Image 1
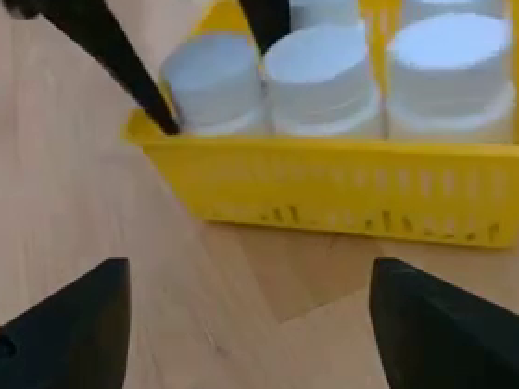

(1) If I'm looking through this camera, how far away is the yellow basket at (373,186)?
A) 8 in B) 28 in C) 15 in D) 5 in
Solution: A) 8 in
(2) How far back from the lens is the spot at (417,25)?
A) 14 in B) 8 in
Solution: B) 8 in
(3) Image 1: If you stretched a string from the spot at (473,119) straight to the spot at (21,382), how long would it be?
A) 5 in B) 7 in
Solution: B) 7 in
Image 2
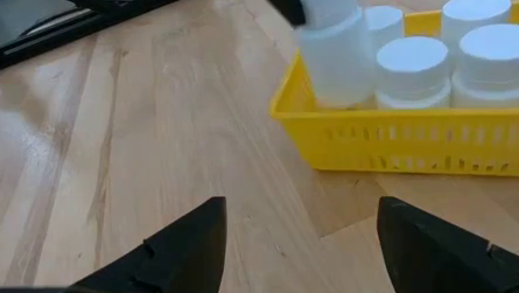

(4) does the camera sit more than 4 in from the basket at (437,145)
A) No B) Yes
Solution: B) Yes
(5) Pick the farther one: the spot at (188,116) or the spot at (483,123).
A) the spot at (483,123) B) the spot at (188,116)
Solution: B) the spot at (188,116)
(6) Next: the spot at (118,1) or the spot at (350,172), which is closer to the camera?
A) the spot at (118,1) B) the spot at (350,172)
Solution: B) the spot at (350,172)
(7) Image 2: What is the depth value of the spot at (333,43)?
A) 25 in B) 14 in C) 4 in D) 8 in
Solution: D) 8 in
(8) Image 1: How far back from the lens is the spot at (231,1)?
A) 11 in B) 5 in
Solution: A) 11 in
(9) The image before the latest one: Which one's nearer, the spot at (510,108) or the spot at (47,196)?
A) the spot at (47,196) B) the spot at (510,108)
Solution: B) the spot at (510,108)
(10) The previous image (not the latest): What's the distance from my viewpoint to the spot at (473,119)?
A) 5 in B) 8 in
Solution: B) 8 in
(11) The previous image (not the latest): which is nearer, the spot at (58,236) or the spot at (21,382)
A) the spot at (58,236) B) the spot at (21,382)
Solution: B) the spot at (21,382)
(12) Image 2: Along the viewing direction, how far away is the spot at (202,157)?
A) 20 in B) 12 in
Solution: B) 12 in
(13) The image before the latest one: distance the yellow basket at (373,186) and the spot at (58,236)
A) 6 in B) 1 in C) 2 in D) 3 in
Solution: A) 6 in
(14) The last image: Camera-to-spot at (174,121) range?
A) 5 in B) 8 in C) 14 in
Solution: C) 14 in
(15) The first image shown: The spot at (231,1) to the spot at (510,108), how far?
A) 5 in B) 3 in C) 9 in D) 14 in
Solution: A) 5 in
